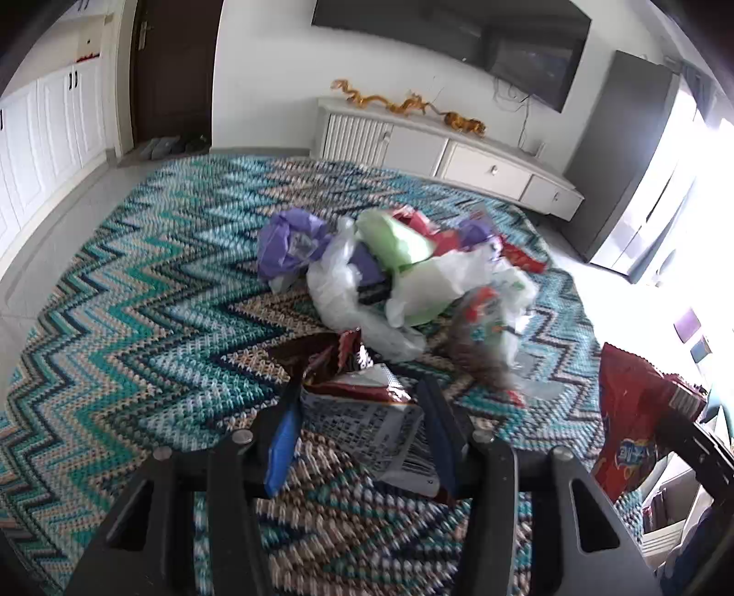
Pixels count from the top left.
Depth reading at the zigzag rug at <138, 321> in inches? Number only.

6.1

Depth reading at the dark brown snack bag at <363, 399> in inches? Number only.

4.0

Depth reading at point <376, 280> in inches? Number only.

8.3

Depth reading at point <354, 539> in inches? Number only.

4.2

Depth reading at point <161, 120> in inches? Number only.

53.7

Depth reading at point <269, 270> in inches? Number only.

7.1

